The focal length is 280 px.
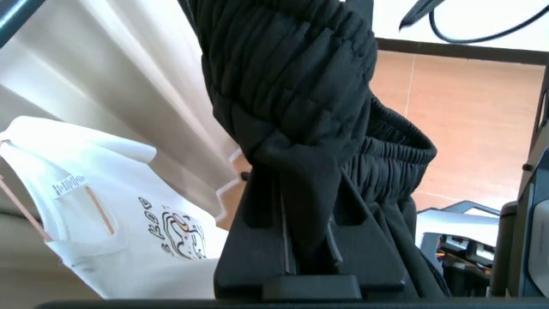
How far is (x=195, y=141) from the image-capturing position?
1.061 meters

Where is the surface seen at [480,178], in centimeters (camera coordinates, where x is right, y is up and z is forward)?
(93.6, -11.7, 124.0)

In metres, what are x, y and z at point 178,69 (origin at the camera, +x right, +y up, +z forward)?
(-0.313, 0.279, 0.934)

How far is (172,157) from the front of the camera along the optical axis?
3.455 feet

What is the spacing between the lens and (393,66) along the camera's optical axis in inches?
63.58

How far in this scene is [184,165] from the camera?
1137 mm

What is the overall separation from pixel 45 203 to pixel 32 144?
13.2 cm

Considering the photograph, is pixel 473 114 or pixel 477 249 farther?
pixel 473 114

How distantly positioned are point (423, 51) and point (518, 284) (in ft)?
5.050

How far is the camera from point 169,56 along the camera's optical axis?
0.875 m

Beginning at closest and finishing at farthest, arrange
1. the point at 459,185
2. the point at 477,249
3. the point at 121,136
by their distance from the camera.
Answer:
the point at 121,136
the point at 477,249
the point at 459,185

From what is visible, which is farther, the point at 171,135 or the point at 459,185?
the point at 459,185

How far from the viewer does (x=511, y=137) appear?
129.1 cm

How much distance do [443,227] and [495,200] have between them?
456 mm

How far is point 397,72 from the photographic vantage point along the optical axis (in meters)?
1.592

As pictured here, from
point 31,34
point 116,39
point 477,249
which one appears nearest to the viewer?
point 31,34

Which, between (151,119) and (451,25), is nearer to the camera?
(151,119)

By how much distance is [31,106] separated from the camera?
514 millimetres

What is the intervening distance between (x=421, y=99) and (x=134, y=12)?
1.389m

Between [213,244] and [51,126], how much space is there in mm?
486

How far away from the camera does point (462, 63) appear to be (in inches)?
60.11

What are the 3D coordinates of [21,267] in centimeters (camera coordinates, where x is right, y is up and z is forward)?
(-53.6, -24.6, 59.1)

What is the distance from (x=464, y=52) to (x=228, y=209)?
1517 mm
